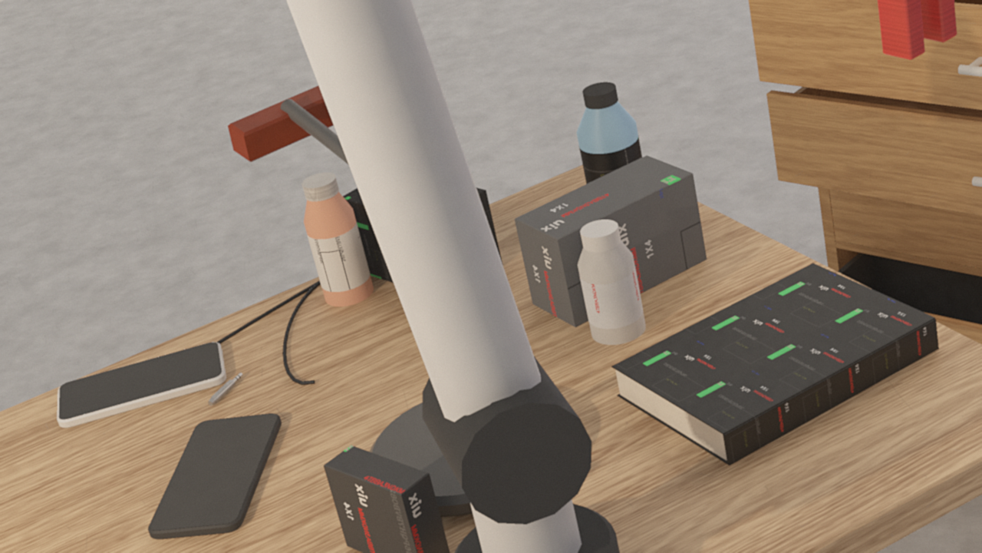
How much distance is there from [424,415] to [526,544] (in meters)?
0.104

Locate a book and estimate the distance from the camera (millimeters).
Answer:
(774, 361), 1294 millimeters

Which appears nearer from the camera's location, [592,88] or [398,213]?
[398,213]

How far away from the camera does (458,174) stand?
99.3 centimetres

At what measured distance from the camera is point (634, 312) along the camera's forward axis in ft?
4.617

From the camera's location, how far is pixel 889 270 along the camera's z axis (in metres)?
2.545

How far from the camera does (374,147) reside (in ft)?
3.177

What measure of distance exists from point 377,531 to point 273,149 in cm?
29.9

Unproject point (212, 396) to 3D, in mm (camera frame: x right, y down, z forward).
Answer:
(-229, 99, 1457)

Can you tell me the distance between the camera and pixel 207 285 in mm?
3506

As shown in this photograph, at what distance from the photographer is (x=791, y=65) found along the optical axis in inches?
87.92

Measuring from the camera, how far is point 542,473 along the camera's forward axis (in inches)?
41.87

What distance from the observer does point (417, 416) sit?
1.343m

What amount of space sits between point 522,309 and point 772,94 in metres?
0.902

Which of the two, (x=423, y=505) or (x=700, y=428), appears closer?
(x=423, y=505)

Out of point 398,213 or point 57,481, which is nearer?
point 398,213

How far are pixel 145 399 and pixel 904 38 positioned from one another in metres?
0.722

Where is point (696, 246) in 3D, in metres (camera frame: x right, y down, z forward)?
(0.174, -0.025, 1.497)

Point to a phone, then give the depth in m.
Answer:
(140, 384), 1.497 m
